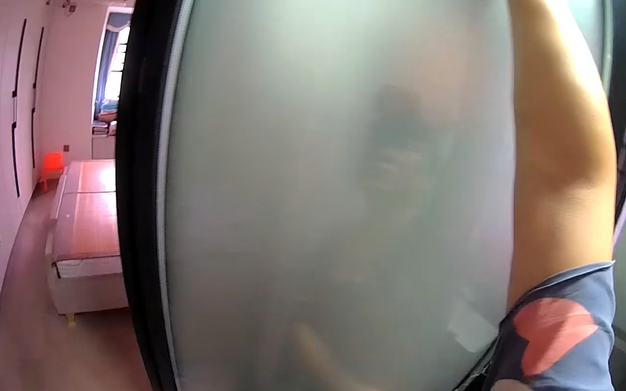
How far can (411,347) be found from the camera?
0.538m

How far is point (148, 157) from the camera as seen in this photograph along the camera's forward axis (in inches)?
14.58

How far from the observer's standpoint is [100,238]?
1.465m

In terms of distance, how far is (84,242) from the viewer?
1.394 meters

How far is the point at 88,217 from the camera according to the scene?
160.8cm

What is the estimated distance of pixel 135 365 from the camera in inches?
43.64

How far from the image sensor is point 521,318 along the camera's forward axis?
0.447ft

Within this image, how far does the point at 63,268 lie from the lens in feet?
4.073

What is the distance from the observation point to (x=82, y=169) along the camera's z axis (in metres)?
2.267

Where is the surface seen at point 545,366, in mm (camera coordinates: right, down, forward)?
(133, 101, 106)
